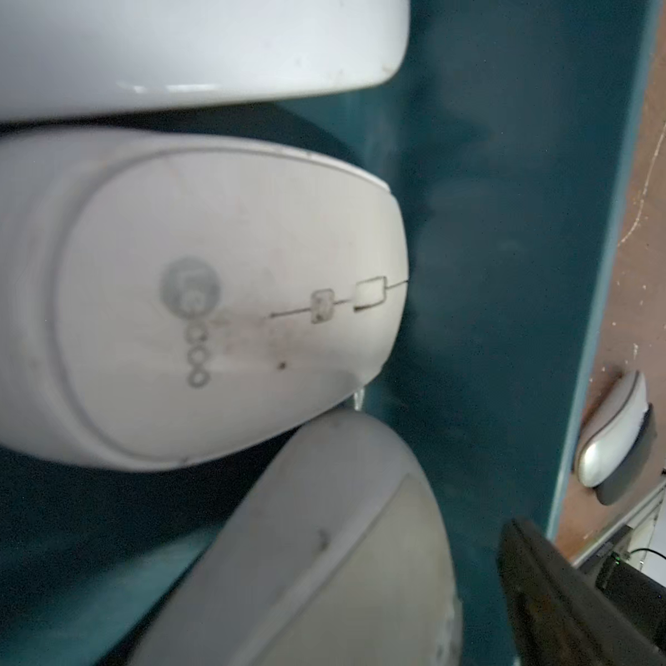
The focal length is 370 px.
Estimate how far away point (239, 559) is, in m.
0.07
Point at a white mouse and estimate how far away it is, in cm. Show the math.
Location: (155, 289)
Edge pixels: (142, 469), (167, 134)
Size in pixels = √((167 - 142)² + (469 - 134)²) = 336 px
Physical size ≈ 4.9 cm
Distance = focal length · physical size / size in pixels = 370 · 4.9 / 336 = 5.4 cm
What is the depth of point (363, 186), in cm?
8.4
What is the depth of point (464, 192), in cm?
9.7
